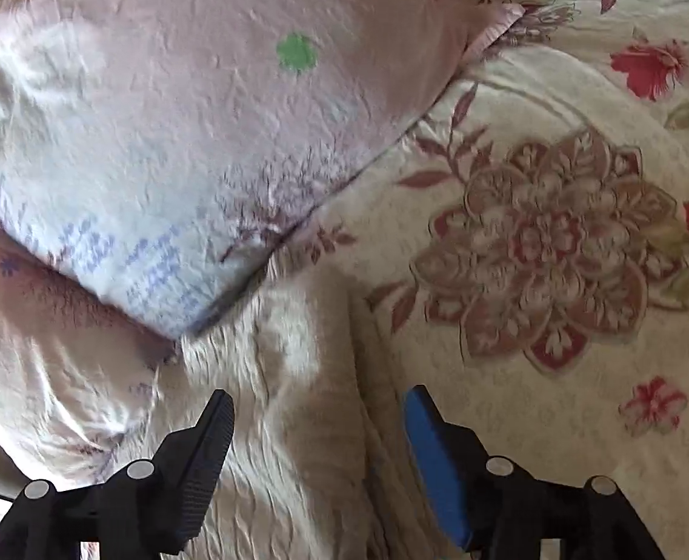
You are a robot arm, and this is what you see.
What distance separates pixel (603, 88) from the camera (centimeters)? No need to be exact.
about 16 cm
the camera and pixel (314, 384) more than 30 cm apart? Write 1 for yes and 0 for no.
0
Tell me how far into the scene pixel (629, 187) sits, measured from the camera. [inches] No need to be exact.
about 5 in
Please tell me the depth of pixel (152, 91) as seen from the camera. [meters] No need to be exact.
about 0.17 m
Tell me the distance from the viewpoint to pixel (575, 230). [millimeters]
about 150 mm
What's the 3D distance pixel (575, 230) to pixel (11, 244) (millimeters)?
about 450 mm
